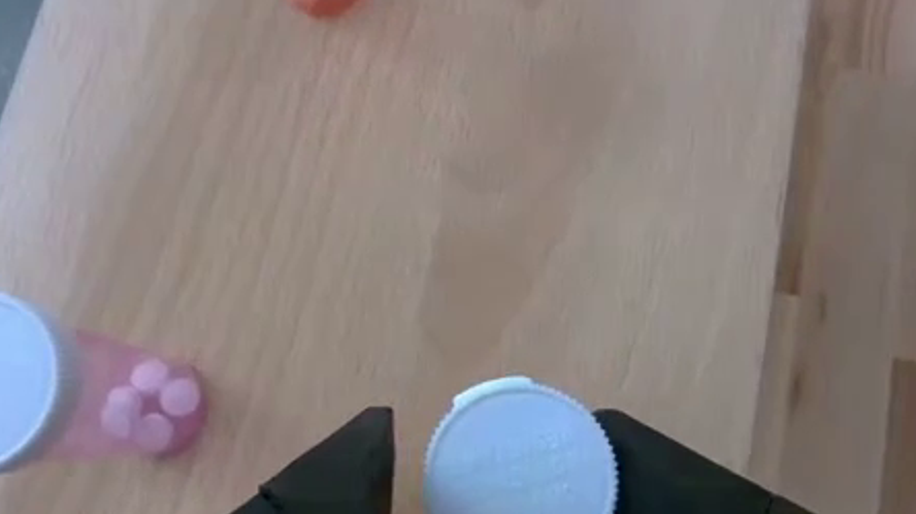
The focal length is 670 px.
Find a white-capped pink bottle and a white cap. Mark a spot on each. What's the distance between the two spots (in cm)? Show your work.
White-capped pink bottle: pixel (15, 391), depth: about 9.4 cm
White cap: pixel (518, 455), depth: about 8.7 cm
Gap in the image plane: about 7.1 cm
Depth gap = 9.4 - 8.7 = 0.7 cm
Distance = sqrt(gap in the image plane^2 + depth gap^2) = sqrt(7.1^2 + 0.7^2) = 7.1 cm
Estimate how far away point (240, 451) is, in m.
0.152
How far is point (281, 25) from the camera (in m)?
0.170
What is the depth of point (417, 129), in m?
0.164
